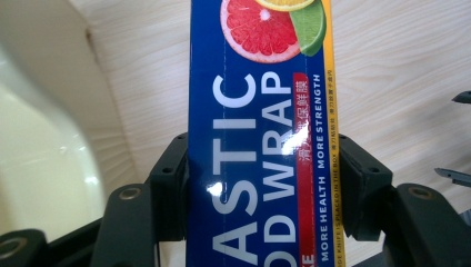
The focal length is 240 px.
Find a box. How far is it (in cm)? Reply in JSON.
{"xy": [266, 211], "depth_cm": 8.1}
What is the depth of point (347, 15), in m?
0.33
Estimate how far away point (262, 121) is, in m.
0.09
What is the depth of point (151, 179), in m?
0.07
